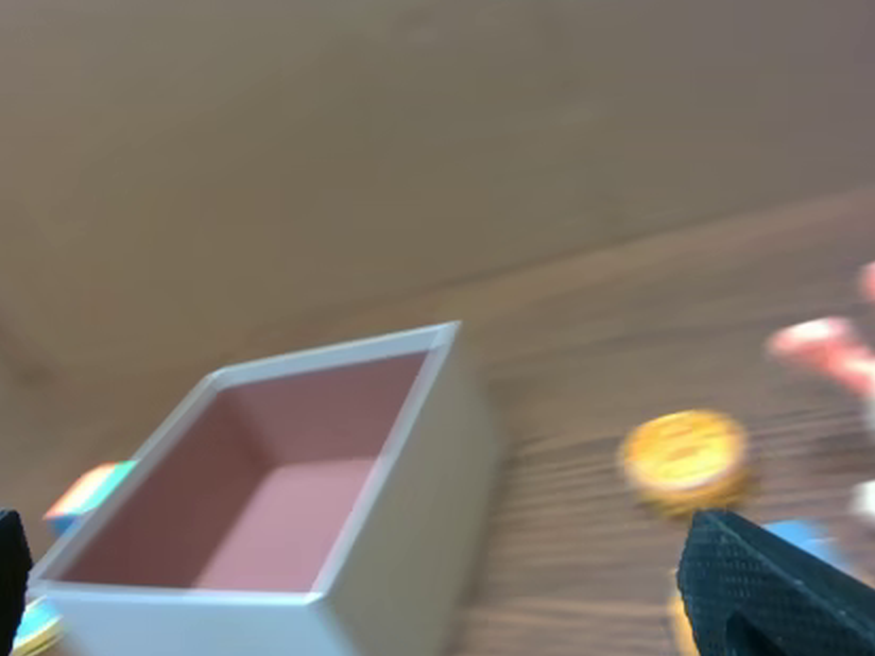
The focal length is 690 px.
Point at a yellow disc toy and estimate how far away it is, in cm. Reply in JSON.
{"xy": [684, 451], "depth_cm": 32.8}
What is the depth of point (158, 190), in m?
0.77
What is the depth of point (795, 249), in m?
0.48
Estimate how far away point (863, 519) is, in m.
0.28
